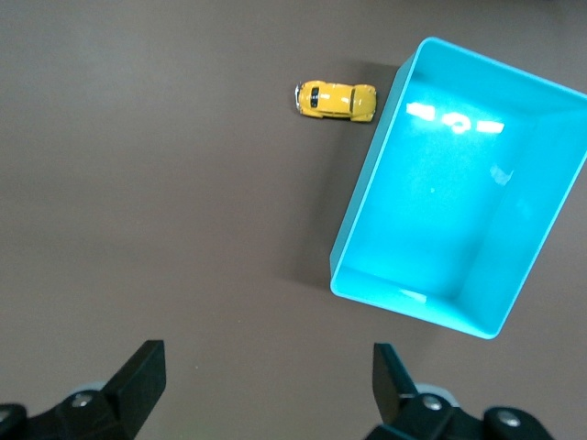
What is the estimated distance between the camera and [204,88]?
485 millimetres

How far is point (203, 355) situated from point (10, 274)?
31.7 centimetres

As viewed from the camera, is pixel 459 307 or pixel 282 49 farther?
pixel 459 307

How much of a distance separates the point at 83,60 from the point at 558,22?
25.36 inches

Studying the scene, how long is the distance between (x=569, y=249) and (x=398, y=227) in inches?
10.91

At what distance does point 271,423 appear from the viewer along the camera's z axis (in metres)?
0.61

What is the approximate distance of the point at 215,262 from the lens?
21.28 inches

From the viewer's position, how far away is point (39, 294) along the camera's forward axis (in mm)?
543

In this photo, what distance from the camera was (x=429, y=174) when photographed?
1.709 ft

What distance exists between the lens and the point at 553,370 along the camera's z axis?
0.60 meters

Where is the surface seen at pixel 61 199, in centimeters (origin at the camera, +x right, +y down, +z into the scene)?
(-34.0, -3.2, 51.2)

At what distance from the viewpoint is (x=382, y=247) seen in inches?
21.34

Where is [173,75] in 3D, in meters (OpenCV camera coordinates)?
(-0.166, -0.199, 0.480)

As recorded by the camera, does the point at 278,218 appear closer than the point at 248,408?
Yes

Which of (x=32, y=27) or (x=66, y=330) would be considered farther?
(x=66, y=330)

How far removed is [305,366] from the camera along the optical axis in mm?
585

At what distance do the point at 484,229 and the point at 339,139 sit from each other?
26.4 cm

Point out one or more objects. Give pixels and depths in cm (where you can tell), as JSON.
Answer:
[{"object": "yellow beetle car", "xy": [336, 102], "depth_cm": 46.5}, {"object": "turquoise bin", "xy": [360, 212]}]
